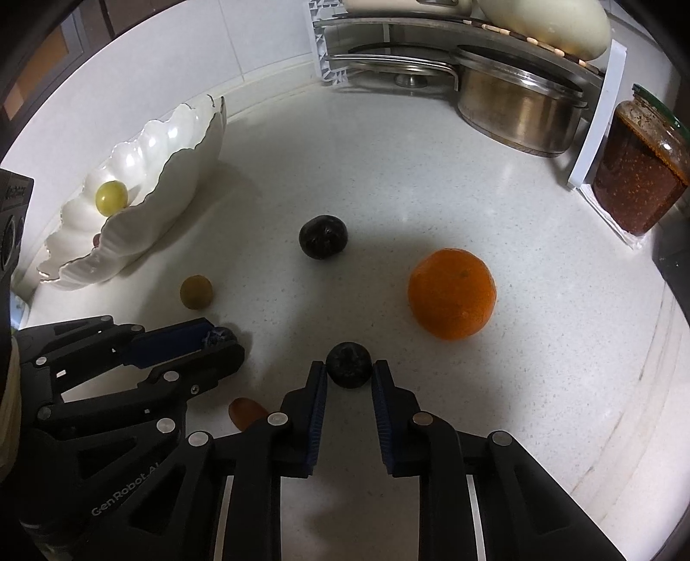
Input: How much distance separates the camera from the white speckled worktop at pixel (x=388, y=181)?
Output: 19.6 centimeters
Input: need distance the steel pot at pixel (x=518, y=112) to the white speckled worktop at pixel (x=388, y=181)
Output: 16.5 centimeters
Input: Depth reading at the steel pot at pixel (x=518, y=112)?
Output: 17.5 centimeters
Input: What distance is point (x=380, y=84) from the camera at?
Output: 32.9 centimeters
Input: Let me know the depth of point (x=377, y=296).
Output: 14.9 centimeters
